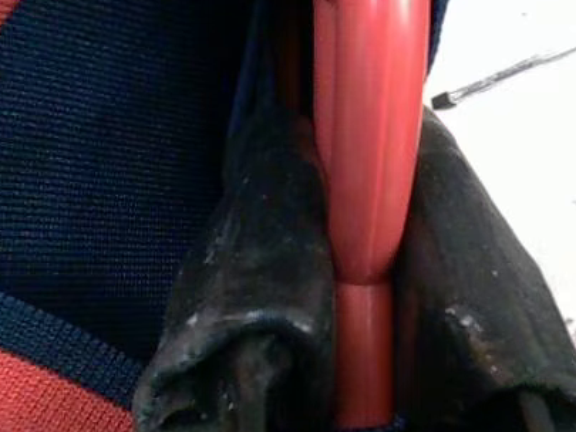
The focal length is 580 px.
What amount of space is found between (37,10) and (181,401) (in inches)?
2.15

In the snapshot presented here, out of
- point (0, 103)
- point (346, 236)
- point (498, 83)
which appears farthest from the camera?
point (498, 83)

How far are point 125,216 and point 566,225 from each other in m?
0.902

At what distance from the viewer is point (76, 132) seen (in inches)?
3.46

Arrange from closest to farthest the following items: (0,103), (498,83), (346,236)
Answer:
(346,236) → (0,103) → (498,83)

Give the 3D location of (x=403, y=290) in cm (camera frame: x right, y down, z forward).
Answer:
(1.2, 0.8, 6.0)

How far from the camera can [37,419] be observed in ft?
0.264

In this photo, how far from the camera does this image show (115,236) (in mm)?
92

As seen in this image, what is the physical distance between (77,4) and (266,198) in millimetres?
41

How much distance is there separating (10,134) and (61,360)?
0.107 feet

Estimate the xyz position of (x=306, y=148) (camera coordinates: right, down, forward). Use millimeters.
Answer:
(2, -8, 70)

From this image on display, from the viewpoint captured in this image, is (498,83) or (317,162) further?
(498,83)

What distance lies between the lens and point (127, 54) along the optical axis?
0.287 ft

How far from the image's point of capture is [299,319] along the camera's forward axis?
0.053 m

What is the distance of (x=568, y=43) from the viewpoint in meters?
0.727

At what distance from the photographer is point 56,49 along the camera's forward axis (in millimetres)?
83

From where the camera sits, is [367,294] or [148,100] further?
[148,100]

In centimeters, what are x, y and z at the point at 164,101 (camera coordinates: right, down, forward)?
(-2.0, -1.9, 9.4)

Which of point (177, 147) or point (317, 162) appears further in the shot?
point (177, 147)

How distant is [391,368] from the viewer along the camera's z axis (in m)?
0.063

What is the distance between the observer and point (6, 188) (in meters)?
0.084
